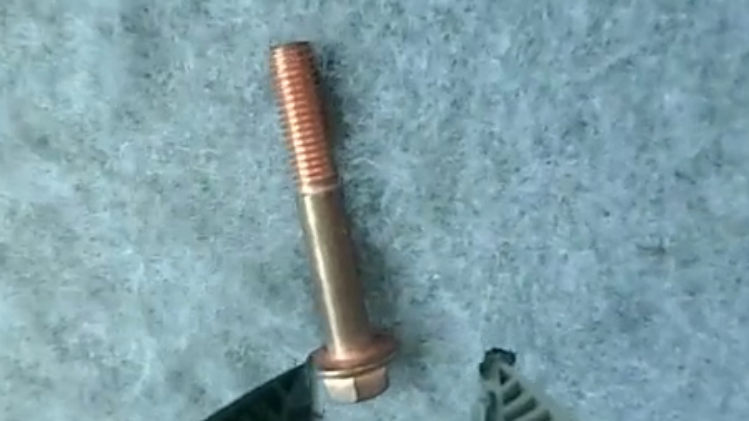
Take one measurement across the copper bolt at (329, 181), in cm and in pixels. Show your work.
Physical size ≈ 7.2 cm
Edge pixels: (311, 52), (360, 399)
Size in the image = √((360 - 311)² + (399 - 52)²) = 350 px
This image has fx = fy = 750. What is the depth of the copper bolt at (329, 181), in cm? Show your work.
Distance from the camera = focal length · physical size / size in the image = 750 · 7.2 / 350 = 15.4 cm
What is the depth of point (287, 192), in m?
0.162
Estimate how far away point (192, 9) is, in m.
0.152
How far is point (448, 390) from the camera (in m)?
0.172
